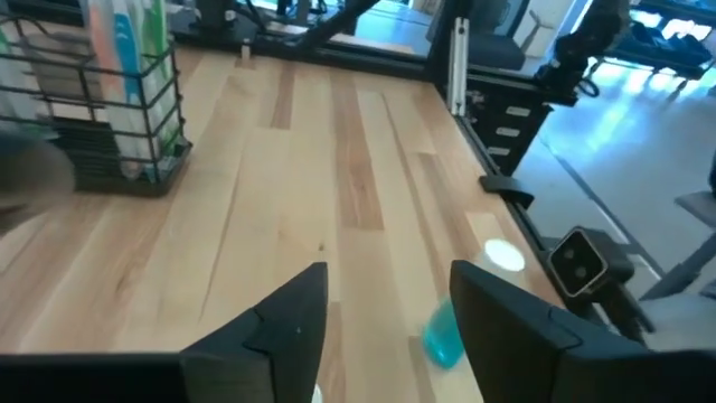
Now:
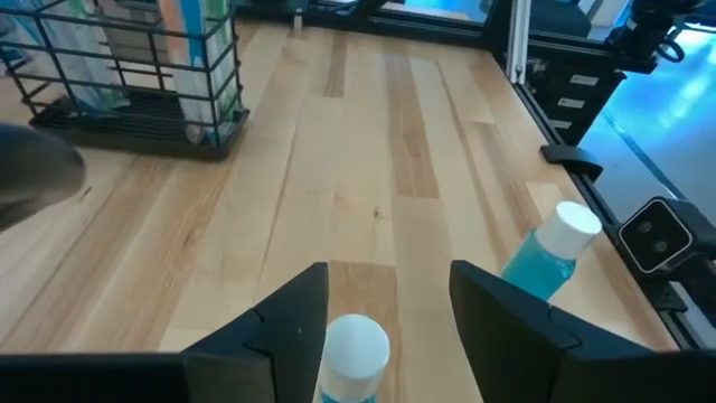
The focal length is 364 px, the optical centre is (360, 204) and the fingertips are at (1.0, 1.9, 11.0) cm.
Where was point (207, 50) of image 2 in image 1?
[144, 88]
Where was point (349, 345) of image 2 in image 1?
out of view
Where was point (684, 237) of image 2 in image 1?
[598, 264]
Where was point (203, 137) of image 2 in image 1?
[140, 172]
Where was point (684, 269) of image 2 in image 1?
[602, 292]
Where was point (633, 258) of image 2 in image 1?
[560, 282]
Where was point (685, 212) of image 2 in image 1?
[599, 240]
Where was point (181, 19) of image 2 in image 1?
[116, 57]
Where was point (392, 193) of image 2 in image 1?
[337, 226]
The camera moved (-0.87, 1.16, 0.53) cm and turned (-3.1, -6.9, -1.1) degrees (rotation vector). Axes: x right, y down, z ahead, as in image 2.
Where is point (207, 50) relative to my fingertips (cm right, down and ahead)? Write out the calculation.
Match in image 1: (144, 88)
Lens distortion: small
Without the rotation = (144, 88) rotated by (3.1, 6.9, 1.1) degrees = (199, 70)
Shift in y = 70 − 50 = 20 px
Pixels from centre = 70 − 204 = -134 px
Depth = (focal length × move down − pixels from centre × move ahead) ÷ shift = (364 × 1.16 − (-134) × 0.53) ÷ 20 = (422.24 − (-71.02)) ÷ 20 = 493.26 ÷ 20 = 24.7 cm
Right of the camera ≈ -10.5 cm
Down from the camera ≈ -10.5 cm
Offset = (right, down, depth) − fingertips = (-10.5, -10.5, 24.7) − (1.0, 1.9, 11.0) = (-11.5, -12.4, 13.7) cm
Is that point where the fingertips would close? no
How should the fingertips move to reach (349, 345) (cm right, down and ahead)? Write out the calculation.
Match in image 1: out of view, so can't triangulate
Depth by eye ≈ 11.4 cm
Right of the camera = (x − centre x) × depth ÷ focal length = (349 − 360) × 11.4 ÷ 364 = -0.3 cm
Down from the camera = (y − centre y) × depth ÷ focal length = (345 − 204) × 11.4 ÷ 364 = 4.4 cm
Offset = (right, down, depth) − fingertips = (-0.3, 4.4, 11.4) − (1.0, 1.9, 11.0) = (-1.3, 2.5, 0.4) cm
Is that point where the fingertips would close? no
